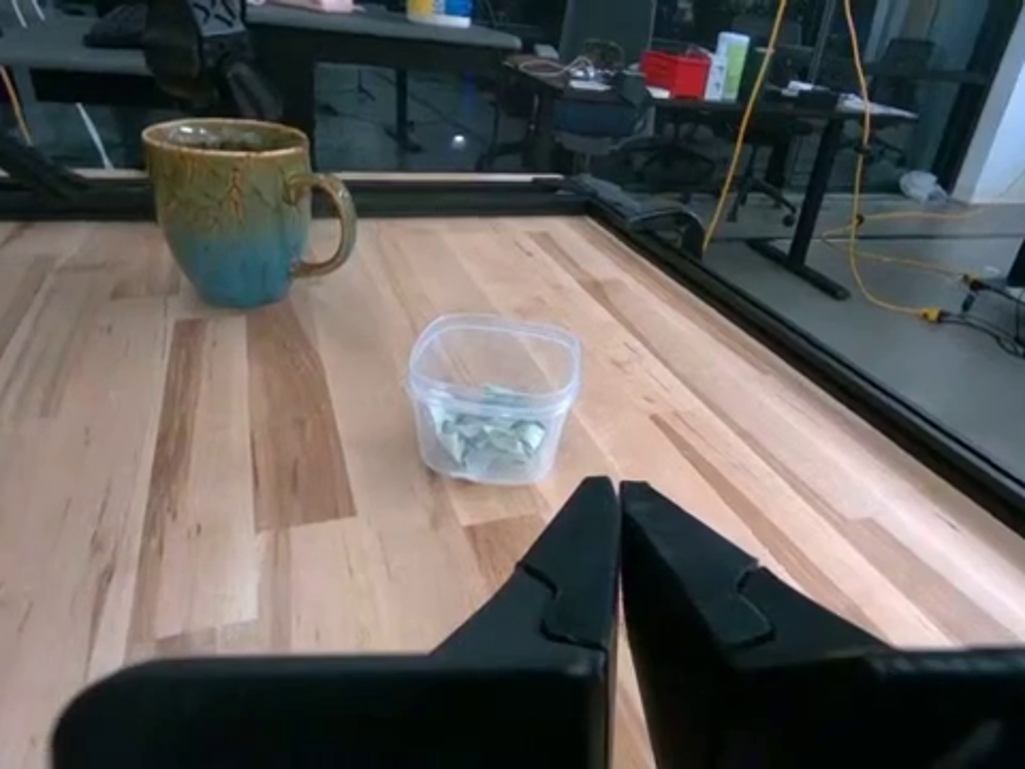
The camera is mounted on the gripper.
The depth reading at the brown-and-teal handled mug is 16 inches.
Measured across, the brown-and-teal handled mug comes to 5 inches.
